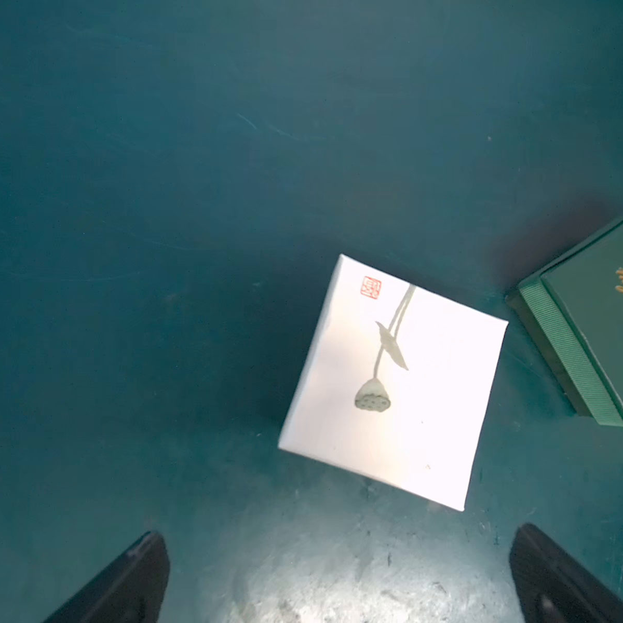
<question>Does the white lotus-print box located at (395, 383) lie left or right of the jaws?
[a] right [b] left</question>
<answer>a</answer>
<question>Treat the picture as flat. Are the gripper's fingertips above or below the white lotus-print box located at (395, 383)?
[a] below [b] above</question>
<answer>a</answer>
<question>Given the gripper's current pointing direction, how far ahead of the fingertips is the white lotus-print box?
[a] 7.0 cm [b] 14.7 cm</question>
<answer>a</answer>
